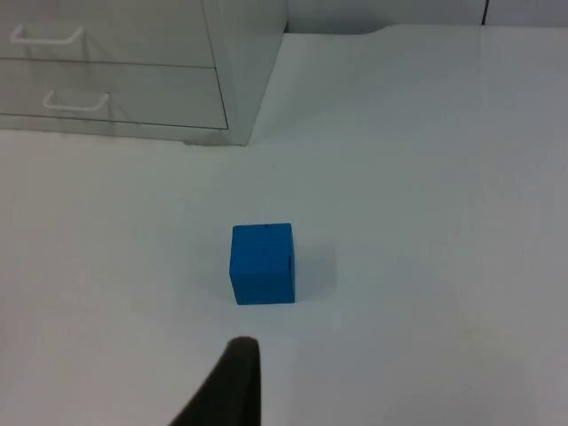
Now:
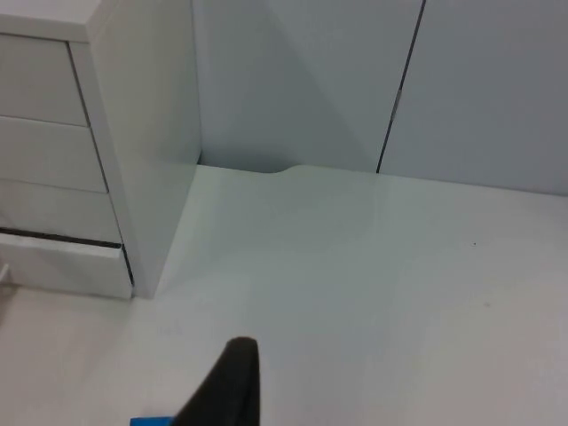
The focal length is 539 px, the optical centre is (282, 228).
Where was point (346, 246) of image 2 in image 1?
[453, 90]
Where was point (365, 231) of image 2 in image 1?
[473, 76]
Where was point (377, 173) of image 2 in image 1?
[483, 25]
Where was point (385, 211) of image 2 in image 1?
[495, 58]
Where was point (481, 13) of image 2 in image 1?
out of view
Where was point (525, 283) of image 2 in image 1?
out of view
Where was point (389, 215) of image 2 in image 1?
[499, 60]
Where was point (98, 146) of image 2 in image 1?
out of view
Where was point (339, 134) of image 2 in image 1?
out of view
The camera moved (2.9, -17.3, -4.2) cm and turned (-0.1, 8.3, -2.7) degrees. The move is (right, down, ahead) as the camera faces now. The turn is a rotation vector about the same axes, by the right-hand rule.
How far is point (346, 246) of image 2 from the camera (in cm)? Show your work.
In image 1: (453, 90)
Lens distortion: small
Corrected for the turn = (453, 90) rotated by (0.1, -8.3, 2.7) degrees = (376, 100)
Parallax in y = 100 - 246 = -146 px
Pixels from centre = 100 - 228 = -128 px
Depth = (focal length · move down - pixels from centre · move ahead) / parallax = (539 · (-17.3) - (-128) · (-4.2)) / (-146) = (-9324.7 - 537.6) / (-146) = -9862.3 / (-146) = 67.5 cm
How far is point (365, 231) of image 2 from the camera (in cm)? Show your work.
In image 1: (473, 76)
Lens distortion: small
Corrected for the turn = (473, 76) rotated by (0.1, -8.3, 2.7) degrees = (396, 88)
Parallax in y = 88 - 231 = -143 px
Pixels from centre = 88 - 228 = -140 px
Depth = (focal length · move down - pixels from centre · move ahead) / parallax = (539 · (-17.3) - (-140) · (-4.2)) / (-143) = (-9324.7 - 588) / (-143) = -9912.7 / (-143) = 69.3 cm
